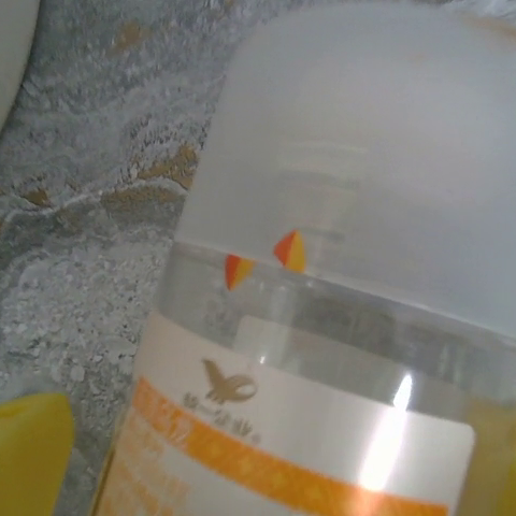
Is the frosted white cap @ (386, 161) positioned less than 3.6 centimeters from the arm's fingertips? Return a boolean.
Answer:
false
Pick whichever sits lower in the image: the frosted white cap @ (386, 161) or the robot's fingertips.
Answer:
the robot's fingertips
